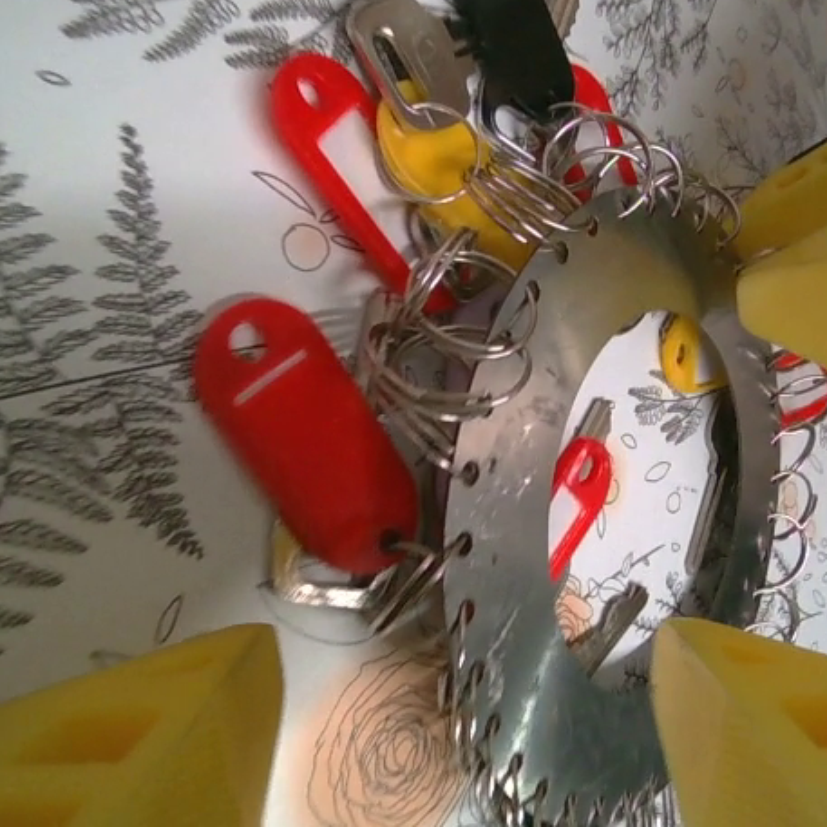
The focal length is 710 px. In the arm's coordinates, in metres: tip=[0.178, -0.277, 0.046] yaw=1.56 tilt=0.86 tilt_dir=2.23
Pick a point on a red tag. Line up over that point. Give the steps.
Red tag: at (294, 415)
Going straight down, the gripper lands at: (339, 607)
Error right in the picture: about -0.010 m
Error up in the picture: about 0.032 m
Picture right, in the arm's axes = (cos(yaw), sin(yaw)) = (cos(1.56), sin(1.56)) = (0.011, 1.000)
Picture up, in the arm's axes = (-sin(yaw), cos(yaw)) = (-1.000, 0.011)
Move = error right * picture right + error up * picture up = -0.010 * (0.011, 1.000) + 0.032 * (-1.000, 0.011) = (-0.032, -0.010) m
Target = tip + move = (0.178, -0.277) + (-0.032, -0.010) = (0.146, -0.287) m
Length of the move = sqrt((-0.032)^2 + (-0.010)^2) = 0.034 m
Already lined up (within 0.02 m)? 0.034 >= 0.02, so no
